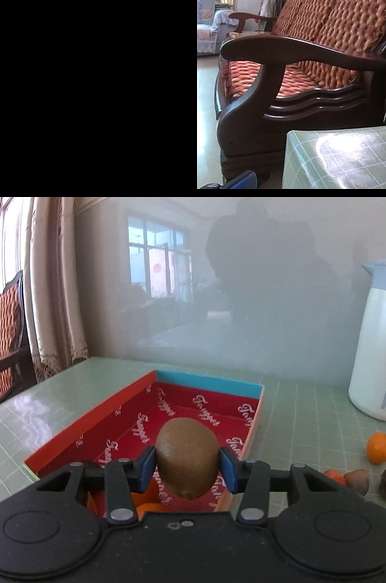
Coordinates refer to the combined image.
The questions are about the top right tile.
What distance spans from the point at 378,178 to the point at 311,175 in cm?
8.6

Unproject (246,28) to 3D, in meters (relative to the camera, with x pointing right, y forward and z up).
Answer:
(-0.458, 1.995, 0.655)

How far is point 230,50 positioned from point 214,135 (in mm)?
637

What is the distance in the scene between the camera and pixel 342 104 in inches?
26.64

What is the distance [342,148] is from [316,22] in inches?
38.56

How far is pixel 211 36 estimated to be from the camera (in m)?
2.103

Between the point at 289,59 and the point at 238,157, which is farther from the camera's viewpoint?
the point at 238,157

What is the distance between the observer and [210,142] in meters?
0.925

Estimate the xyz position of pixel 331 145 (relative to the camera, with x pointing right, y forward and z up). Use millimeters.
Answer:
(56, 286, -72)

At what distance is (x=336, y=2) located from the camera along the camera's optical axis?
3.317 ft

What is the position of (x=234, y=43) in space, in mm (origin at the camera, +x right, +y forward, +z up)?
(-132, 461, 117)

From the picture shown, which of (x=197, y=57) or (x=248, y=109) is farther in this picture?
(x=197, y=57)

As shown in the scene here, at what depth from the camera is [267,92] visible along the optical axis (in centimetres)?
56.3

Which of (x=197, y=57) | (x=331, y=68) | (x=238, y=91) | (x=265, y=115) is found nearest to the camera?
(x=265, y=115)

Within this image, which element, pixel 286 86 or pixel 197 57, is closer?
pixel 286 86

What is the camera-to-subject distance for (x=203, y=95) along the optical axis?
53.17 inches

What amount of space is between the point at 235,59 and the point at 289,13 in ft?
4.208

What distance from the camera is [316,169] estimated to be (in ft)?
0.798

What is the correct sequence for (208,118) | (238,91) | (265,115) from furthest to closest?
1. (208,118)
2. (238,91)
3. (265,115)

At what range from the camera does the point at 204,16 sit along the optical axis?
2.395 meters

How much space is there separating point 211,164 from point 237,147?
0.276m

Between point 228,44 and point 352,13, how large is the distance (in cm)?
59.8

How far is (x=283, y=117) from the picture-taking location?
603 mm
